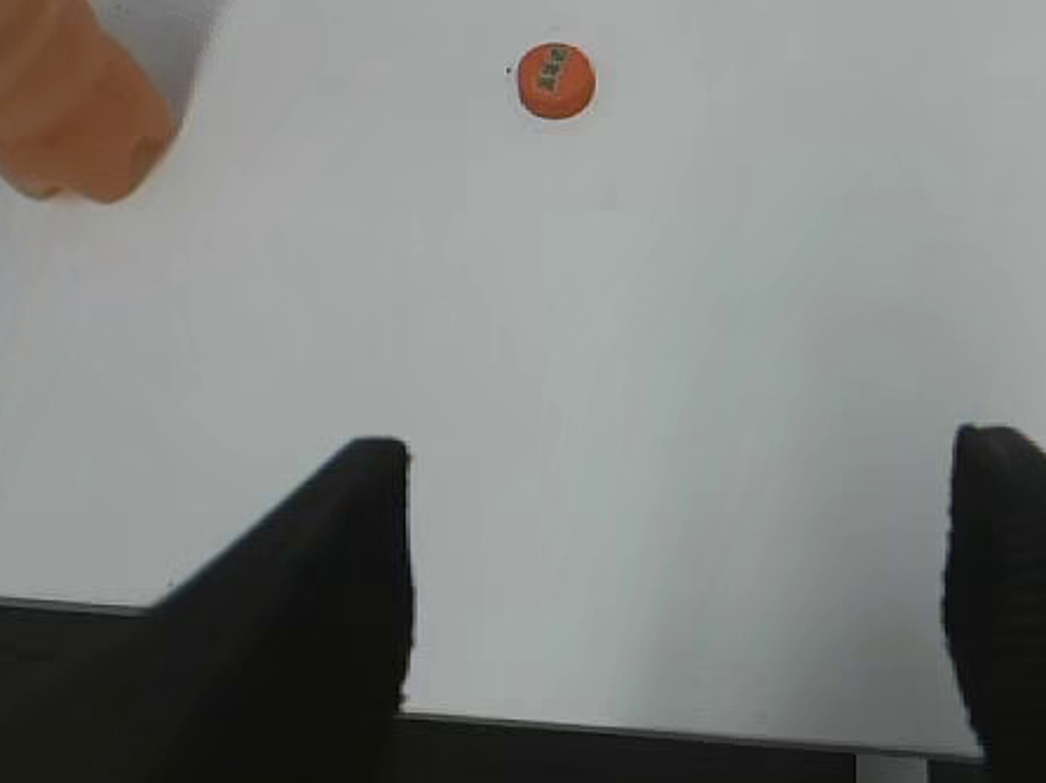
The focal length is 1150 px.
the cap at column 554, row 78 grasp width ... 2.9 cm.
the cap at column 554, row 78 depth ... 43.8 cm.
